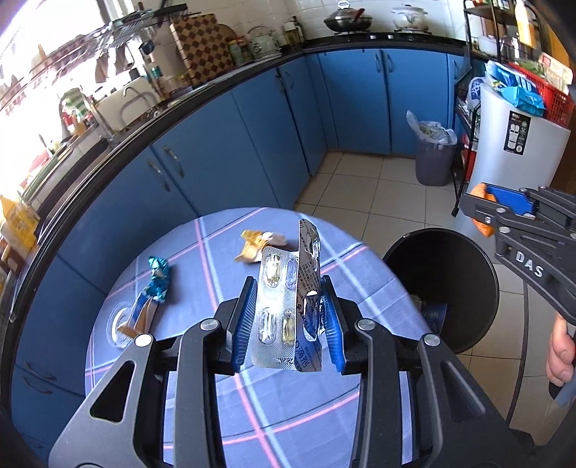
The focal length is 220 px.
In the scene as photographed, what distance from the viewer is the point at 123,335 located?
0.278 metres

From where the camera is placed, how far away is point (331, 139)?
1447 millimetres

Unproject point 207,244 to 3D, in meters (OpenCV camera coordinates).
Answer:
(-0.135, 0.022, 0.360)

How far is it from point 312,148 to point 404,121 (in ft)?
2.003

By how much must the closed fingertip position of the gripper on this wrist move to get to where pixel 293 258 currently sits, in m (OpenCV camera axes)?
(0.004, -0.019, 0.005)

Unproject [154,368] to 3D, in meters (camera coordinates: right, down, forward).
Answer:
(-0.045, 0.046, 0.055)

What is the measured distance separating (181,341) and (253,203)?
2.878 feet

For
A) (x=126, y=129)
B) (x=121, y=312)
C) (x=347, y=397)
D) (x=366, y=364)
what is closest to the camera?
(x=366, y=364)

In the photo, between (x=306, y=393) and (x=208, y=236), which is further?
(x=208, y=236)

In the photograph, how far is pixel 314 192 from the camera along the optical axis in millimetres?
1308

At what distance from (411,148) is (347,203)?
0.606m

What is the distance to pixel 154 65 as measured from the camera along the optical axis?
76.1cm

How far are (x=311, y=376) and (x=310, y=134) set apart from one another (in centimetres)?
128.9

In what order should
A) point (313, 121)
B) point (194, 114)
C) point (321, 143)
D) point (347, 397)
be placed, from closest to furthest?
point (347, 397)
point (194, 114)
point (313, 121)
point (321, 143)

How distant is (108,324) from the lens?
0.988 ft

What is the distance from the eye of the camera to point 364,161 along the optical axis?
1384 millimetres

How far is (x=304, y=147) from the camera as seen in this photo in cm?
121.3

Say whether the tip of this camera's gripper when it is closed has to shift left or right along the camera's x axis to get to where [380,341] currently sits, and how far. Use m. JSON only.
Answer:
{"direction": "right", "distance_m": 0.032}

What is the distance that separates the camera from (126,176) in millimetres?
439

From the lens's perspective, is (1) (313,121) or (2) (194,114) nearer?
(2) (194,114)

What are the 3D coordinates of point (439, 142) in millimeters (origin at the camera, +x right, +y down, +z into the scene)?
(760, -448, 856)

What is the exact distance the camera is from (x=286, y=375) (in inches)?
7.84

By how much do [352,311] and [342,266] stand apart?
18.5 centimetres

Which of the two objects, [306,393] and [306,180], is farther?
[306,180]

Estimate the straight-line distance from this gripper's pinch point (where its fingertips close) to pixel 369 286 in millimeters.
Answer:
148

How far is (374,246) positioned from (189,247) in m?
0.825

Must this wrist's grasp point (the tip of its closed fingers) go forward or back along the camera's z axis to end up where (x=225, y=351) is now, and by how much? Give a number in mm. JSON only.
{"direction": "back", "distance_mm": 64}
